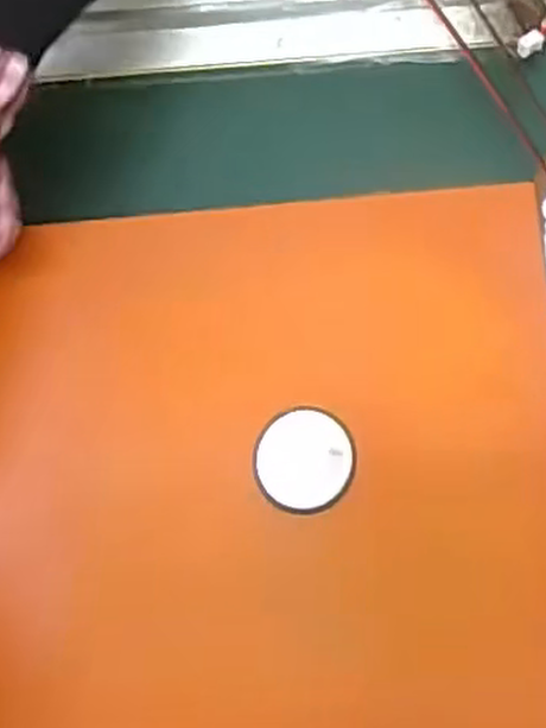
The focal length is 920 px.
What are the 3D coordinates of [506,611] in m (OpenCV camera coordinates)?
(0.069, 0.071, 0.282)

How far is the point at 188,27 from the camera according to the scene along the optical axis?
330 millimetres

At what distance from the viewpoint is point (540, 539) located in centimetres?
28.0

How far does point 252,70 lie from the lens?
0.323 metres

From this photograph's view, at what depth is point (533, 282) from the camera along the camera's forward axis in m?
0.288

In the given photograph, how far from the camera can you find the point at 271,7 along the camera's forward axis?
0.331 meters

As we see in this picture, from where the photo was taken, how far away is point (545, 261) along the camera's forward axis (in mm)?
288

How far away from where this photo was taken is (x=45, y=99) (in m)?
0.337

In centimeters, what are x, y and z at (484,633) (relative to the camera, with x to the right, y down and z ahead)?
(6.3, 7.7, 28.3)

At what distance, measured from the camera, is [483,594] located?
0.284 meters

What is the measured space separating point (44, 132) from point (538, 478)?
212mm

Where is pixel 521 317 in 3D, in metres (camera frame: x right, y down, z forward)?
(0.080, -0.015, 0.289)

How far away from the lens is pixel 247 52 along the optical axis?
1.066 feet

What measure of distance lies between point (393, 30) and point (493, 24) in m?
0.037
